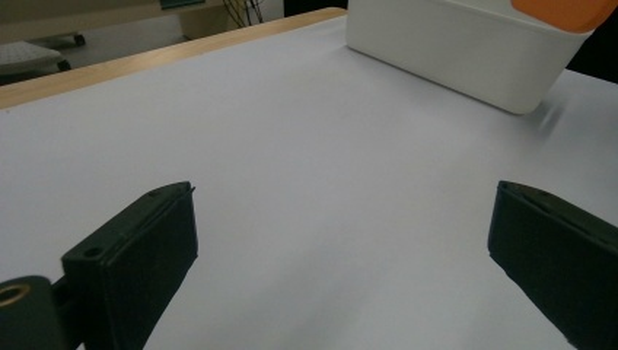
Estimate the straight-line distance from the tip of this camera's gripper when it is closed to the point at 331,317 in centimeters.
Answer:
9.8

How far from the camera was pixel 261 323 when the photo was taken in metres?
0.17

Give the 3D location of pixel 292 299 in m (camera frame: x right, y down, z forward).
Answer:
(-0.010, 0.073, 0.185)

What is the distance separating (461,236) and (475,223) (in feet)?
0.07

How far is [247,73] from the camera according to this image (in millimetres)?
386

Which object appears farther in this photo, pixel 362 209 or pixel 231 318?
pixel 362 209

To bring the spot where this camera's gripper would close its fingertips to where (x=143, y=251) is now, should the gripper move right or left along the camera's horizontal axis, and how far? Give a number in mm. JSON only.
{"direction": "left", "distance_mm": 45}

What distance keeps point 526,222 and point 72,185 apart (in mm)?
281

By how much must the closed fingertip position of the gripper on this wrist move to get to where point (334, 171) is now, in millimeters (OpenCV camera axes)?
(12, -11, 156)

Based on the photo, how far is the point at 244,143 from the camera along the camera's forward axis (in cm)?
28.8

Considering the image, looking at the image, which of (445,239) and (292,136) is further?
(292,136)

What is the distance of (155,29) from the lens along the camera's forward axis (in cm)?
205.0

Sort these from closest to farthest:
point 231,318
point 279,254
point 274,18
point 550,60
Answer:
point 231,318 → point 279,254 → point 550,60 → point 274,18

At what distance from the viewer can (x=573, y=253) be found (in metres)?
0.07

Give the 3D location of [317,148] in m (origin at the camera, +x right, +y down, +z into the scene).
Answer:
(0.007, -0.025, 0.291)

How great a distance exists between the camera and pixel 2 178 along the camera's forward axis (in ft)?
0.77

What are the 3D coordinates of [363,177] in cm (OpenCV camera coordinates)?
(4.6, 0.2, 26.7)

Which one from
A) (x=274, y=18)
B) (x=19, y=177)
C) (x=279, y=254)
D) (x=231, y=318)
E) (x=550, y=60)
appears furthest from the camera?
(x=274, y=18)

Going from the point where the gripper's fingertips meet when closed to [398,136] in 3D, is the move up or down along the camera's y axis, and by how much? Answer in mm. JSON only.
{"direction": "up", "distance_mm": 46}

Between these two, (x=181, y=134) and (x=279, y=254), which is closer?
(x=279, y=254)

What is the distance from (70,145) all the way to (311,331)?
253mm

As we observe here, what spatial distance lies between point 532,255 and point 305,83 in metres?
0.33

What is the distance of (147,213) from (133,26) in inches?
97.06

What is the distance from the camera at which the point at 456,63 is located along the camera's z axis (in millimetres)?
369

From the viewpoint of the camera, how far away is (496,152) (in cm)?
30.6

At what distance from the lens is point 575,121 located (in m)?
0.36
